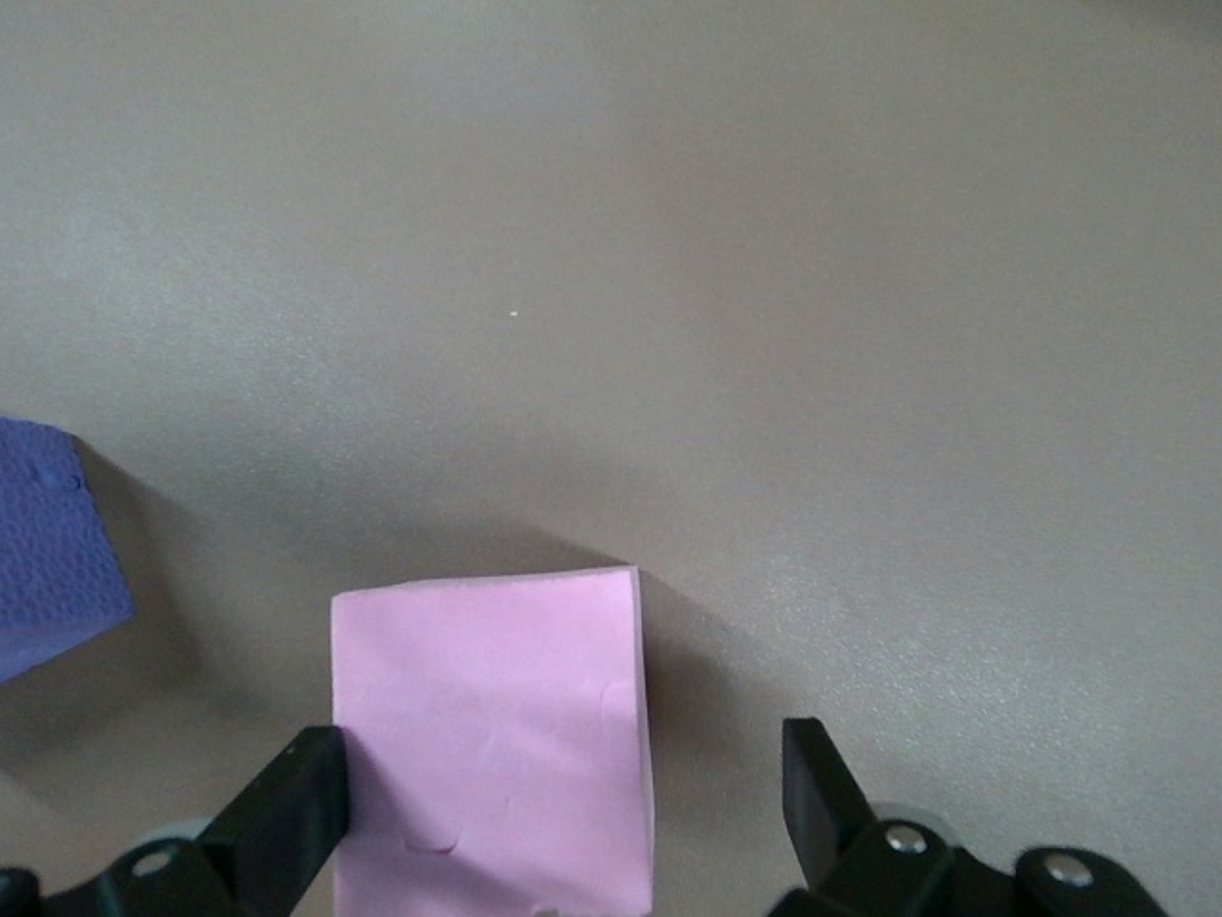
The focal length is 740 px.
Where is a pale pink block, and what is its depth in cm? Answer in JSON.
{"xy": [489, 696], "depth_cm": 13.6}
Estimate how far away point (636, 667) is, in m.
0.14
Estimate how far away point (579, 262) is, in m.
0.21
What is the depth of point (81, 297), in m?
0.22
